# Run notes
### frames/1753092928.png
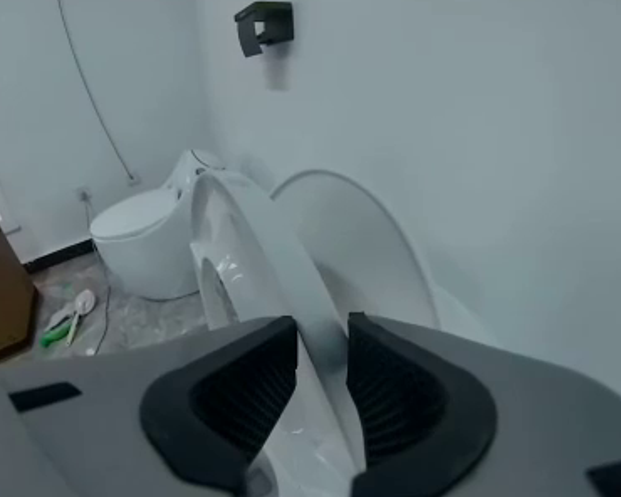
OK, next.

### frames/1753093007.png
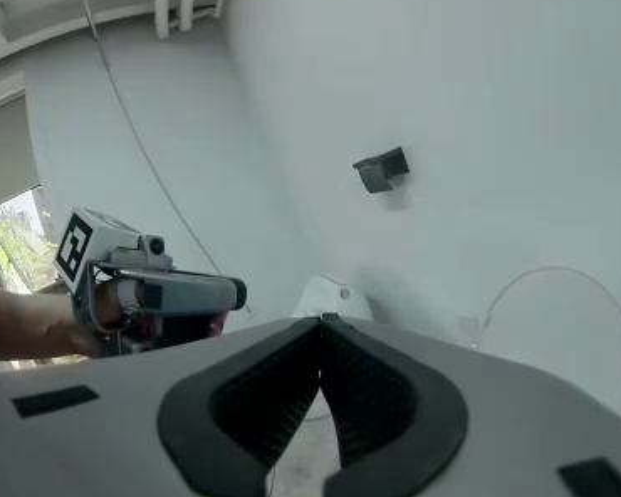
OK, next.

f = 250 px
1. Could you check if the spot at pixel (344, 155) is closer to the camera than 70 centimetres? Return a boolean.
false
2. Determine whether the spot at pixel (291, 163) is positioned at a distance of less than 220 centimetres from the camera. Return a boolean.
true
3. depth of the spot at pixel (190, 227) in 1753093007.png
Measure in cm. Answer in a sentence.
The z-distance from the camera to the spot at pixel (190, 227) in 1753093007.png is 157 centimetres.
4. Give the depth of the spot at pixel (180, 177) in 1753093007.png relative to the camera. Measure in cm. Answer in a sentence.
The depth of the spot at pixel (180, 177) in 1753093007.png is 150 centimetres.
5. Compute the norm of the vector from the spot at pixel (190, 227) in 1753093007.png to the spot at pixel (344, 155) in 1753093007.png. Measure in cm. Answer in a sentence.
The distance separating the spot at pixel (190, 227) in 1753093007.png and the spot at pixel (344, 155) in 1753093007.png is roughly 110 centimetres.
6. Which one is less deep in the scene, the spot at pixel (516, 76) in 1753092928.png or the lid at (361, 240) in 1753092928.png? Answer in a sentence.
Depth-wise, of the spot at pixel (516, 76) in 1753092928.png and the lid at (361, 240) in 1753092928.png, the nearer is the lid at (361, 240) in 1753092928.png.
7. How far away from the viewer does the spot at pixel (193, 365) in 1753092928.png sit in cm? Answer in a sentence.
The depth of the spot at pixel (193, 365) in 1753092928.png is 7 centimetres.
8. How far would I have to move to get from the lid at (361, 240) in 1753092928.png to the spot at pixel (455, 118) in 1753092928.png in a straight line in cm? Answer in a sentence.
The real-world distance between the lid at (361, 240) in 1753092928.png and the spot at pixel (455, 118) in 1753092928.png is approximately 29 centimetres.
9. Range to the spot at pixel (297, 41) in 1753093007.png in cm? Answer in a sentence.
The depth of the spot at pixel (297, 41) in 1753093007.png is 91 centimetres.
